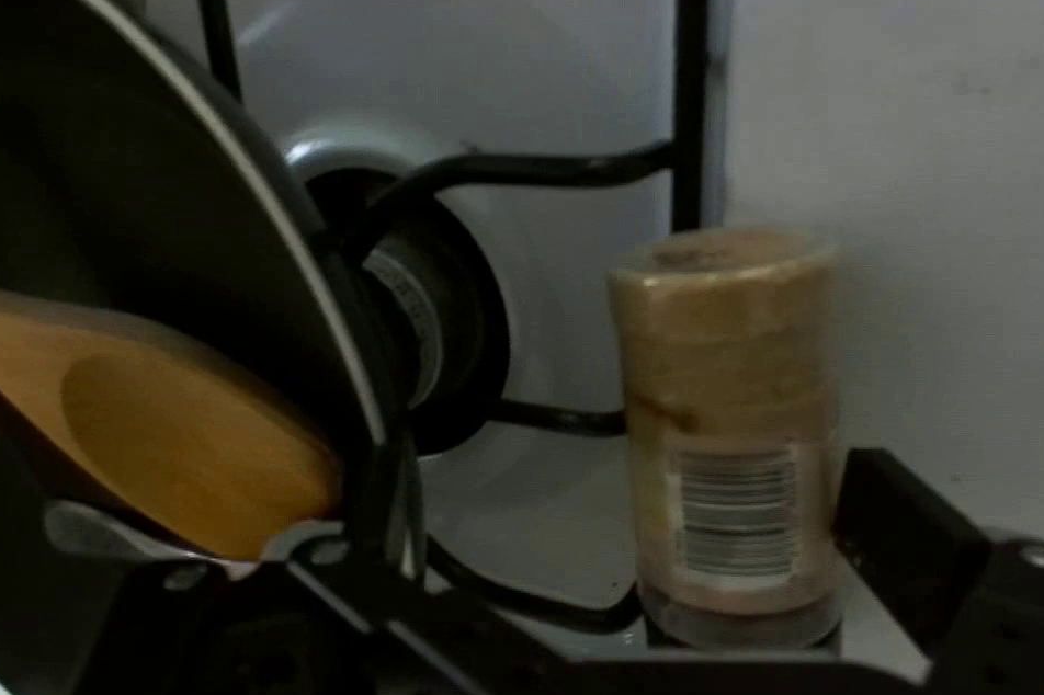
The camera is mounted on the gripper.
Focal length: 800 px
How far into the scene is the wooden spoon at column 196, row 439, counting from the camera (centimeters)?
About 21.2 centimeters from the camera.
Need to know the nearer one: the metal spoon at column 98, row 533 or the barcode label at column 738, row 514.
Pretty sure it's the barcode label.
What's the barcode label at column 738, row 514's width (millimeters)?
roughly 23 millimeters
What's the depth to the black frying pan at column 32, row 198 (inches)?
Its depth is about 9.5 inches.
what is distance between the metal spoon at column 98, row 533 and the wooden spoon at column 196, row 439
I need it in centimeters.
About 10.2 centimeters apart.
